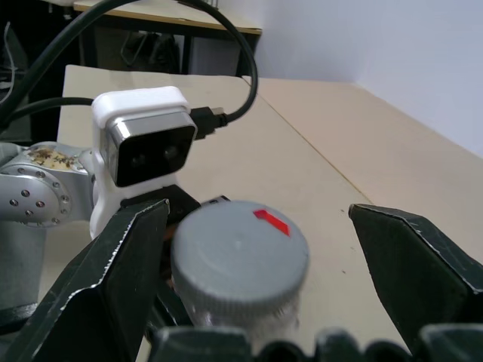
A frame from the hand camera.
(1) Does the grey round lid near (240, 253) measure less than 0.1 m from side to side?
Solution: yes
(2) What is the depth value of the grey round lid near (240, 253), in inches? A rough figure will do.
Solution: 4 in
